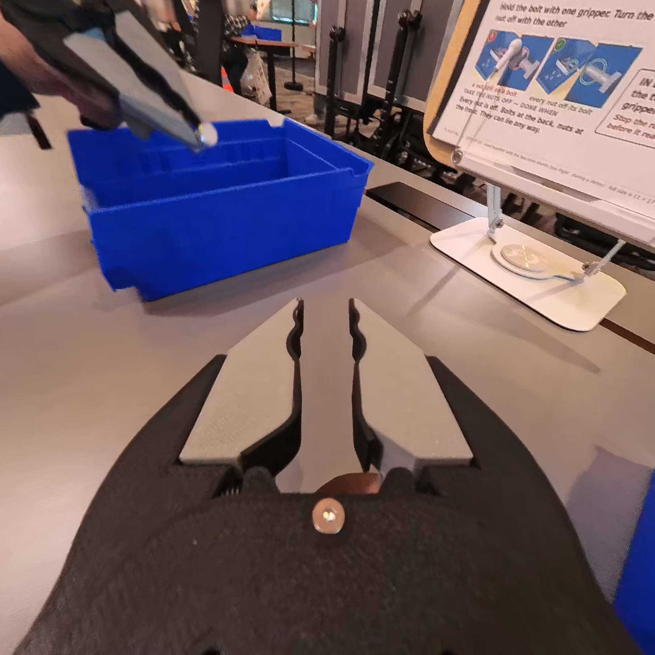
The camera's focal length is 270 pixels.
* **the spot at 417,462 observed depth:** 6 centimetres
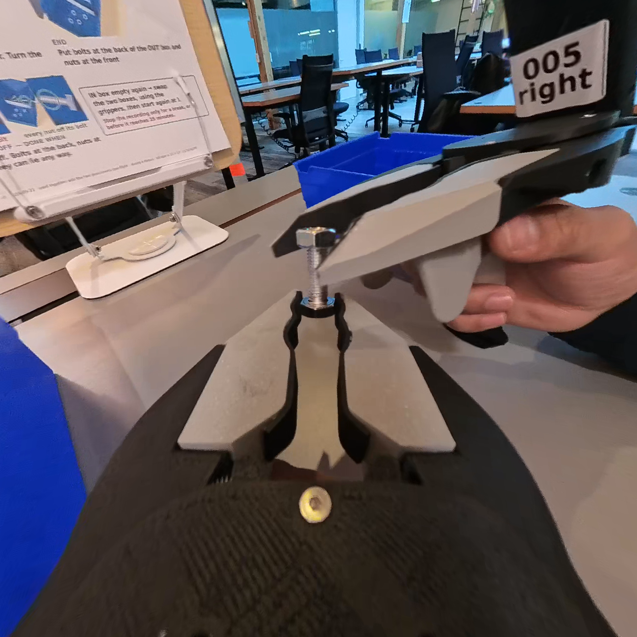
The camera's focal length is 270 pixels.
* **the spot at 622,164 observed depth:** 245 centimetres
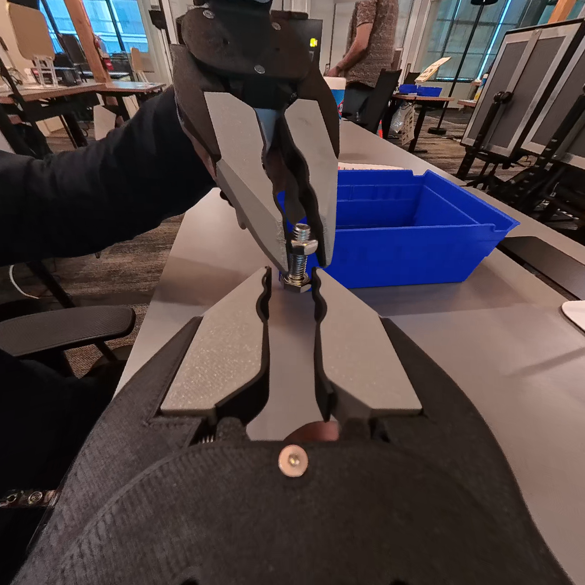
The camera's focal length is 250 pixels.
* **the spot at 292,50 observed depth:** 15 centimetres
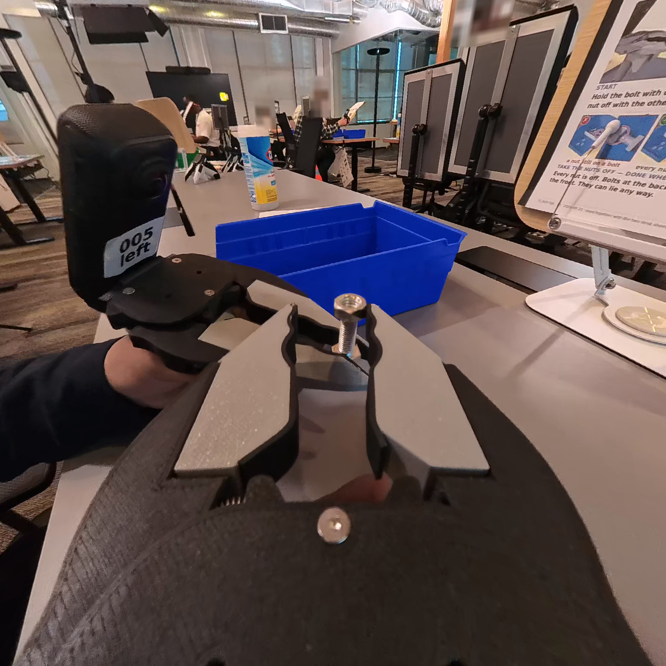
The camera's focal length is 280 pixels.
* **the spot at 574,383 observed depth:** 28 centimetres
